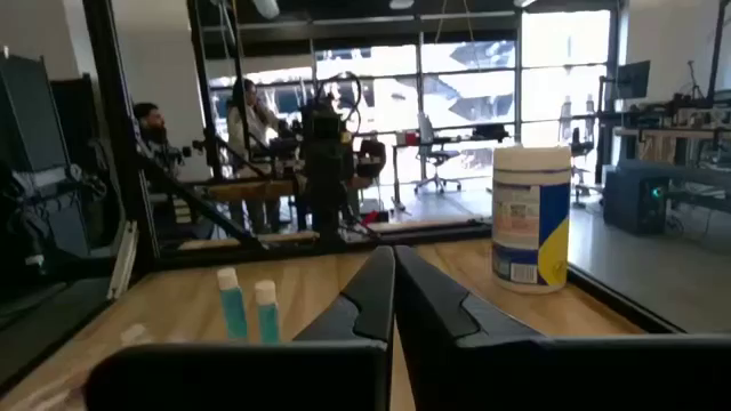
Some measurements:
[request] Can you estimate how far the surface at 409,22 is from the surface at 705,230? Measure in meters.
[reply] 3.46 m
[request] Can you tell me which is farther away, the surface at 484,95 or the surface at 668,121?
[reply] The surface at 484,95
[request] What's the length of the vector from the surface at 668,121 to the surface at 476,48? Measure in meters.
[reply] 2.12 m
